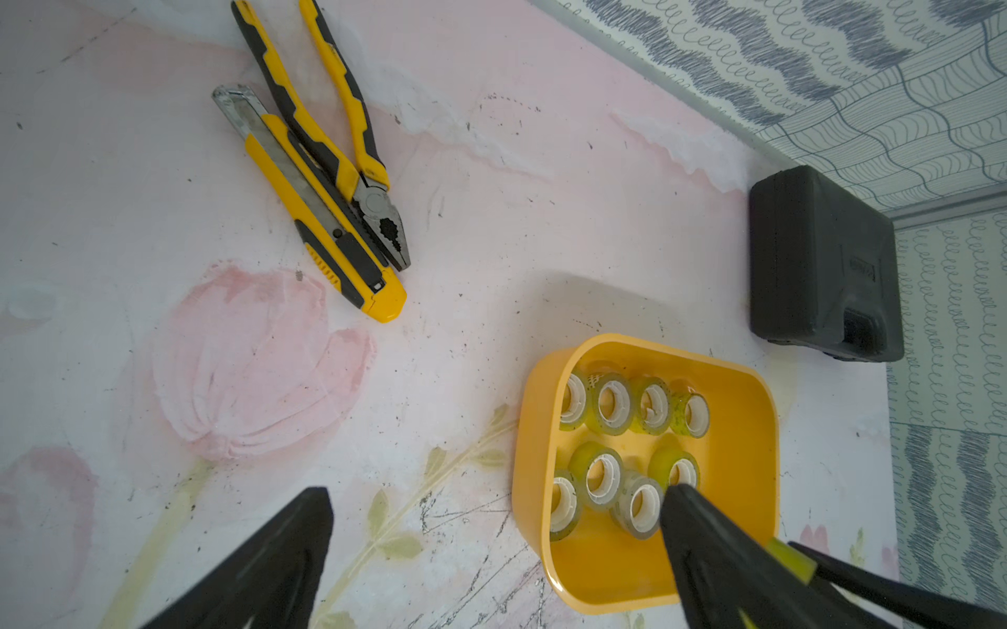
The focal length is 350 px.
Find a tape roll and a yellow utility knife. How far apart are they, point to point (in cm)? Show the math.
Tape roll: at (596, 483), depth ≈ 29.8 cm
Yellow utility knife: at (344, 252), depth ≈ 21.8 cm
Offset across the image ≈ 24.7 cm
Depth offset = 29.8 − 21.8 = 8.0 cm
Straight-line distance = √(offset across the image² + depth offset²) = √(24.7² + 8.0²) = 26.0 cm
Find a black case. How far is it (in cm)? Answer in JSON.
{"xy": [820, 237], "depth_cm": 39.1}
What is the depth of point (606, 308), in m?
0.331
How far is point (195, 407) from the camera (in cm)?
19.5
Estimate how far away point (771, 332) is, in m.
0.405
